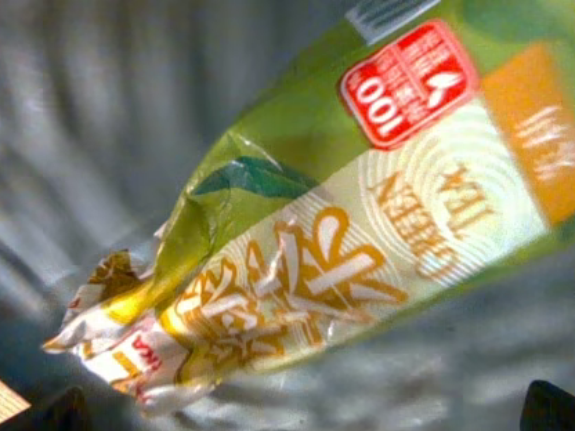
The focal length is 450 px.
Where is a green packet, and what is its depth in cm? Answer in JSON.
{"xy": [478, 129], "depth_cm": 6.0}
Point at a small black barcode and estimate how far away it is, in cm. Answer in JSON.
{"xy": [378, 21], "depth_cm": 6.3}
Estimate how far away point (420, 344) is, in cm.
13.9
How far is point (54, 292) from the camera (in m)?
0.148
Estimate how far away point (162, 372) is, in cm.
9.5
